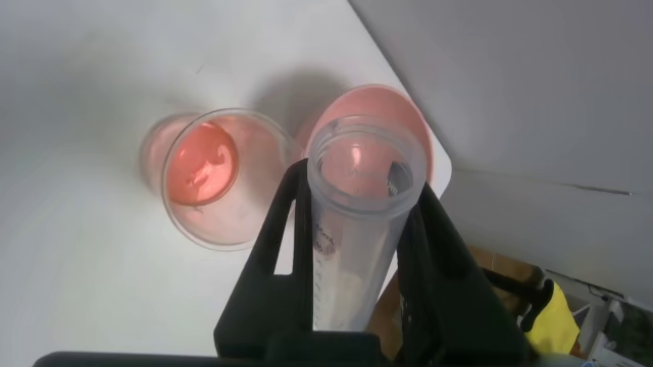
- For this image, determine the depth of the emptied tube at pixel (356, 220). Give it in millimetres. Leave out the unit.
= 100
- For this image, determine the depth of pixel (625, 143). Give it in millimetres. Leave out the unit.
= 278
- For this image, determine the depth of pixel (506, 322). Give it in millimetres. Leave out the unit.
= 70
- For this image, determine the depth of pixel (249, 281). Give it in millimetres. Leave out the unit.
= 81
- For this image, determine the depth of pixel (533, 147). Give it in millimetres. Leave out the unit.
= 349
- For this image, determine the depth of pixel (261, 122). Give it in millimetres. Leave out the unit.
= 292
- What distance separates pixel (41, 185) from the camera (millimetres)? Leave out the unit.
= 214
